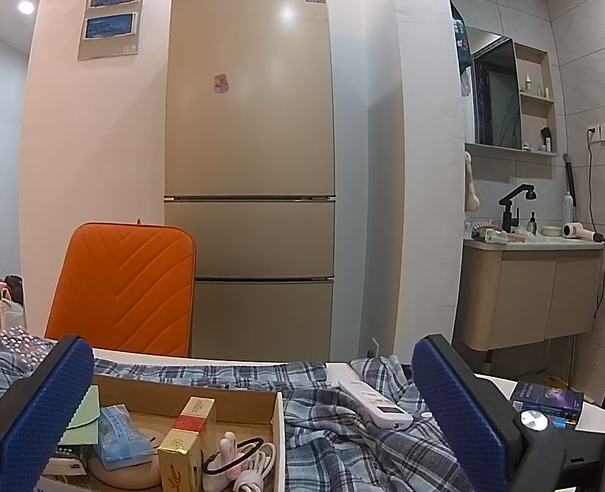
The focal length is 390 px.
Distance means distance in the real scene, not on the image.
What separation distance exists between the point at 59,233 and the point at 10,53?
2.381 metres

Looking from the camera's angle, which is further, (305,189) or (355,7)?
(355,7)

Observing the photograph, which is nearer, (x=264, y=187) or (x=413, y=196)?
(x=264, y=187)

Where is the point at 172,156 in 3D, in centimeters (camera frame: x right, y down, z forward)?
(-38.9, -26.8, 108.7)

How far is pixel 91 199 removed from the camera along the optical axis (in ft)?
5.120

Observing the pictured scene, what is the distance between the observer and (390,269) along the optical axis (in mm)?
1378

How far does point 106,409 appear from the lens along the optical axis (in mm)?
282

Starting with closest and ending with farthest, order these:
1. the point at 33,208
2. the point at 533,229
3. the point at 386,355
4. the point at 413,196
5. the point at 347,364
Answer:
1. the point at 347,364
2. the point at 413,196
3. the point at 386,355
4. the point at 33,208
5. the point at 533,229

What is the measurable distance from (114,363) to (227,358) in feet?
2.395

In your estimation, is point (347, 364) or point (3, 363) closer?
point (3, 363)

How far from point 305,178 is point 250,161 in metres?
0.173

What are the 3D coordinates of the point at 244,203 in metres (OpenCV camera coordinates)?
(-0.171, -0.127, 1.126)

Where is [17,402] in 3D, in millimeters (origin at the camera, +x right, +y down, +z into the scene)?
(-61, 36, 62)

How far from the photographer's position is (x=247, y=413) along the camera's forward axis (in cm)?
37.1

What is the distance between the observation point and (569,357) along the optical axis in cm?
166.6

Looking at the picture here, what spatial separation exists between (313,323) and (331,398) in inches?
31.02

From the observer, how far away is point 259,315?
3.840 feet

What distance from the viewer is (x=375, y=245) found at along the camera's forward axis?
1569 millimetres

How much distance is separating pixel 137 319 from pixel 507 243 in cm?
123.1

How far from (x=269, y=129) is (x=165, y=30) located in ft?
2.991

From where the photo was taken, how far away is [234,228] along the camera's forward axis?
3.712 feet

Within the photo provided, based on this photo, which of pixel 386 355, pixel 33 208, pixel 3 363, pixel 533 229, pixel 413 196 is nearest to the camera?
pixel 3 363

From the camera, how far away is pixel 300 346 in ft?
3.926
